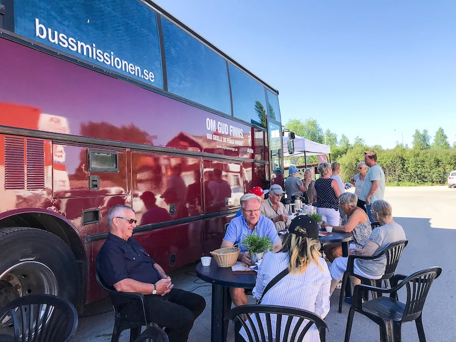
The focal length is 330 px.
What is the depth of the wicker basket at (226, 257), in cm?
295.1
